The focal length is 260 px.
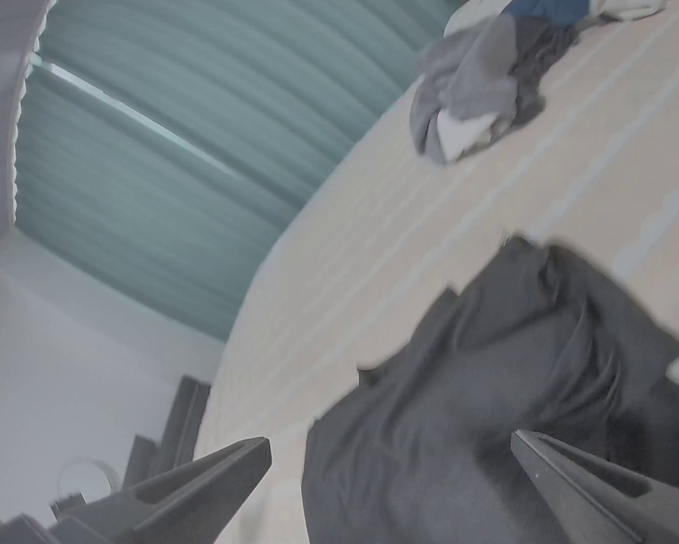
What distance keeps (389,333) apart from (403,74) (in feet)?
4.99

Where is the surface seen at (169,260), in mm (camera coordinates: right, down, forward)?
(-1367, -115, 1992)

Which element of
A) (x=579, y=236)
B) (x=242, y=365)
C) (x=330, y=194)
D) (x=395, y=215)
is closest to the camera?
(x=579, y=236)

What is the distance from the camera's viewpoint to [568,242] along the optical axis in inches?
5.80

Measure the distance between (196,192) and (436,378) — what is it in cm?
191.8

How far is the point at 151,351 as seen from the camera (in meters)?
2.07

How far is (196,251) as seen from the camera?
194.7 centimetres

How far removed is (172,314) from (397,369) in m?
2.73

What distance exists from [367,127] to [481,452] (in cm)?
161.1

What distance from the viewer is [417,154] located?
0.47 m

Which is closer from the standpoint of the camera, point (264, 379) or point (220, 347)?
point (264, 379)

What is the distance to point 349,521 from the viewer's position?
0.518 ft

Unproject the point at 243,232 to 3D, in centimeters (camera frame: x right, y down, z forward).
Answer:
(-67.3, -28.3, 185.8)

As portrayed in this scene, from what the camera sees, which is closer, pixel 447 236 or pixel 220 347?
pixel 447 236

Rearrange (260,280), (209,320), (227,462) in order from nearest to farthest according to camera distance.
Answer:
(227,462) → (260,280) → (209,320)

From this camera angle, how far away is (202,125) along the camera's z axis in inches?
55.81

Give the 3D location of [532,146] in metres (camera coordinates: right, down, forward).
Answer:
(0.197, -0.141, 0.226)

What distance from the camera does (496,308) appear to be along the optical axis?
0.480 feet

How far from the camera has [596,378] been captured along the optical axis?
0.09 meters

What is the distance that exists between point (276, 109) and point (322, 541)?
170.0cm

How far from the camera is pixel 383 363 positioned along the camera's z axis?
218 millimetres

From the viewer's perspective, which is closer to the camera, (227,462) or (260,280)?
(227,462)

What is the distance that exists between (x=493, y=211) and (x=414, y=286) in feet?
0.36
